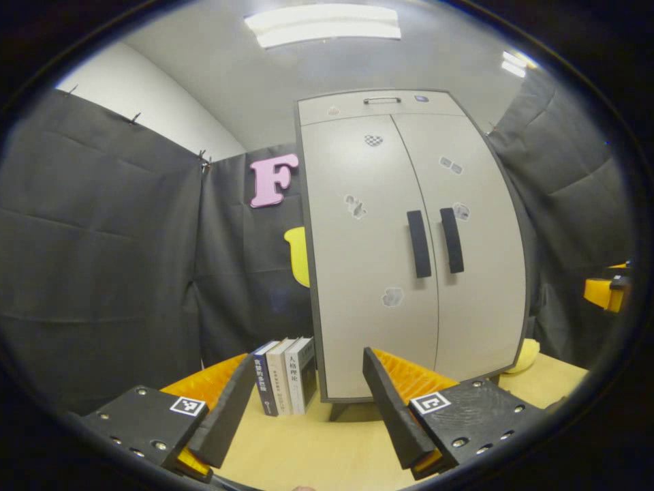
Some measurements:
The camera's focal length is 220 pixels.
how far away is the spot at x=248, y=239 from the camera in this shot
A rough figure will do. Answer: 108 centimetres
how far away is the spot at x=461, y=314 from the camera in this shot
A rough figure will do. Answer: 40 centimetres
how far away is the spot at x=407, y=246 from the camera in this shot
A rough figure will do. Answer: 44 centimetres
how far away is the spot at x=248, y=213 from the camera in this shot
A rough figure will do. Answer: 110 centimetres
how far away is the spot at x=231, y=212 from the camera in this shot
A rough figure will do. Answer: 110 centimetres
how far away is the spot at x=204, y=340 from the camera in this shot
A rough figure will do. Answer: 98 centimetres
